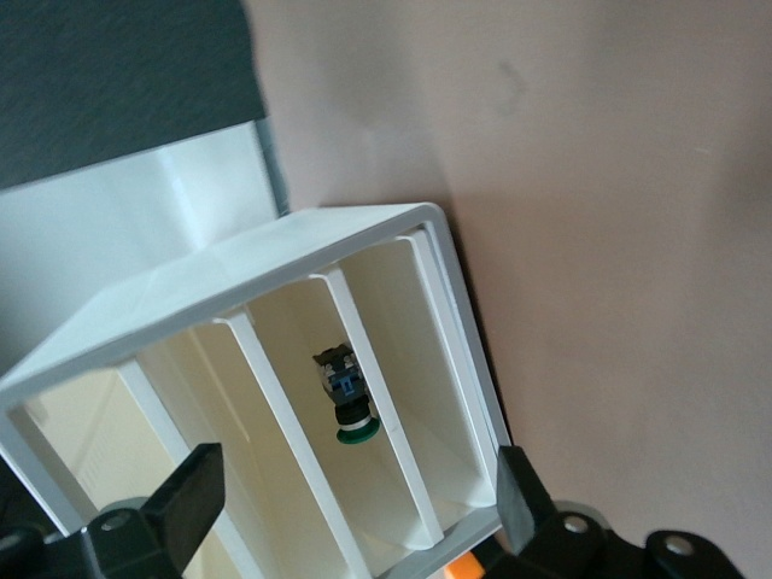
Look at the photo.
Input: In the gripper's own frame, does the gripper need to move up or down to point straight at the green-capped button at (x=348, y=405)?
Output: Down
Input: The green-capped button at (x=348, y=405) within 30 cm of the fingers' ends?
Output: Yes
